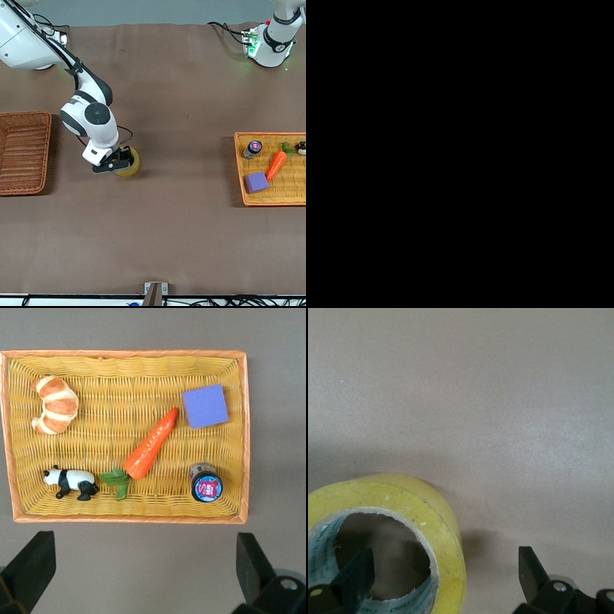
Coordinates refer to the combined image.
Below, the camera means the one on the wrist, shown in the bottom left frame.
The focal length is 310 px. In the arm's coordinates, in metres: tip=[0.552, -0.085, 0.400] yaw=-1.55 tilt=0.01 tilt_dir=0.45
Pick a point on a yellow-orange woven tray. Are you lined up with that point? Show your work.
Yellow-orange woven tray: at (10, 439)
Spot straight below the gripper: (160, 450)
Gap right in the picture ≈ -0.245 m
Gap up in the picture ≈ 0.032 m
Picture right, in the arm's axes = (cos(yaw), sin(yaw)) = (cos(-1.55), sin(-1.55)) = (0.021, -1.000)
Picture up, in the arm's axes = (-sin(yaw), cos(yaw)) = (1.000, 0.021)
Move = gap right × picture right + gap up × picture up = -0.245 × (0.021, -1.000) + 0.032 × (1.000, 0.021) = (0.027, 0.246) m
Target = tip + move = (0.552, -0.085) + (0.027, 0.246) = (0.579, 0.161) m
Length of the move = √(0.027² + 0.246²) = 0.247 m
Lined up (within 0.02 m)? 0.247 ≥ 0.02, so no
